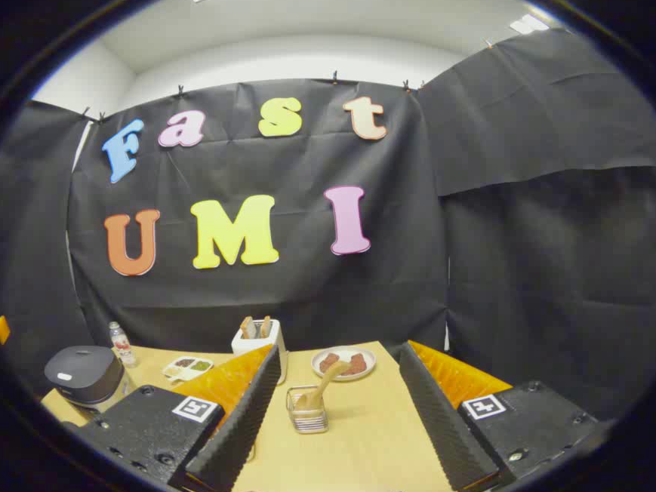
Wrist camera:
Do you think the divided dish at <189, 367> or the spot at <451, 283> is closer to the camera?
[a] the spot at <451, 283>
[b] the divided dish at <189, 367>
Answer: b
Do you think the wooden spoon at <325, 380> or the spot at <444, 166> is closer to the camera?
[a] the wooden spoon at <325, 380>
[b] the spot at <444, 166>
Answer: a
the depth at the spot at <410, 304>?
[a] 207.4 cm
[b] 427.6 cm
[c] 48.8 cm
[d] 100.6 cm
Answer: d
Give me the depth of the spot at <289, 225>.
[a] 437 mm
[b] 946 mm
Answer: b
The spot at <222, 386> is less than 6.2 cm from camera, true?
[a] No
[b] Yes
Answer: a
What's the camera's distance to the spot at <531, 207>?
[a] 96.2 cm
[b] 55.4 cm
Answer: b
